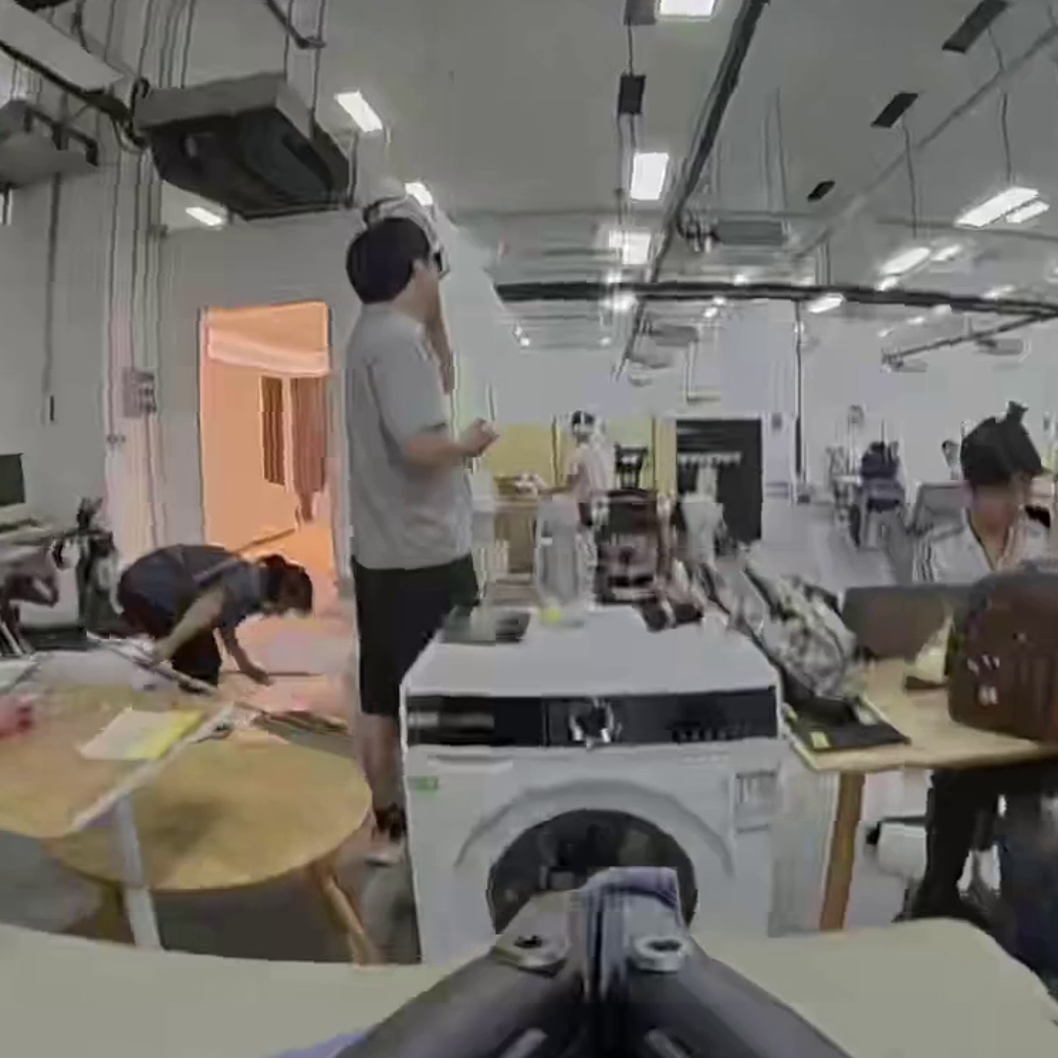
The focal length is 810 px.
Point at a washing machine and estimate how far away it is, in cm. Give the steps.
Position in the image: (595, 754)
Edge pixels: (407, 789), (788, 758)
Span in the image = √((788 - 407)² + (789 - 758)²) = 382 px
Physical span ≈ 59.2 cm
Distance = focal length · physical span / span in the image = 810 · 59.2 / 382 = 125.5 cm
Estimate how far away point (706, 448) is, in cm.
740.8
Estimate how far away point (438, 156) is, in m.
7.655
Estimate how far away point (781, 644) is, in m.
1.399
